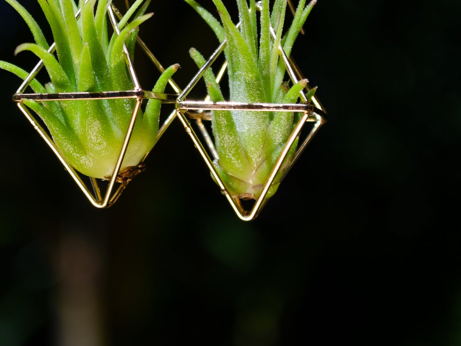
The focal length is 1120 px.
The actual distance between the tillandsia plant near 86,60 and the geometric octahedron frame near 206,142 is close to 32 millimetres.
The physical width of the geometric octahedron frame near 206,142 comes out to 31 millimetres.
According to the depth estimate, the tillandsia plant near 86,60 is 222 millimetres from the camera.
